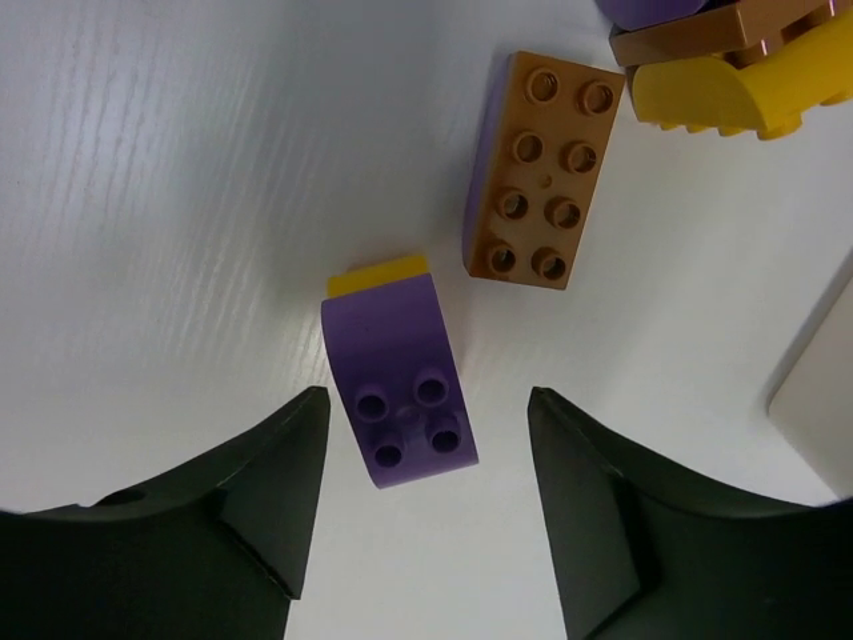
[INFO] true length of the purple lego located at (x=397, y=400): 0.054 metres
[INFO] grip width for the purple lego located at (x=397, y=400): 0.030 metres
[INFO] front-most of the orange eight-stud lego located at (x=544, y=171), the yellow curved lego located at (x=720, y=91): the yellow curved lego
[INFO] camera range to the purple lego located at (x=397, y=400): 0.136 metres
